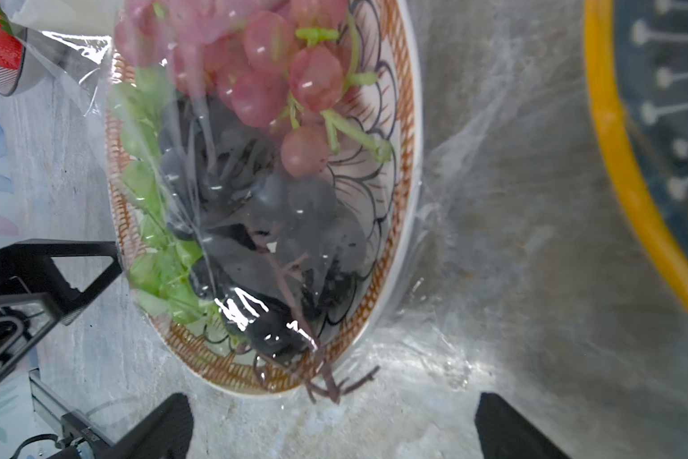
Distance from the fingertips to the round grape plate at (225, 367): 81 millimeters.
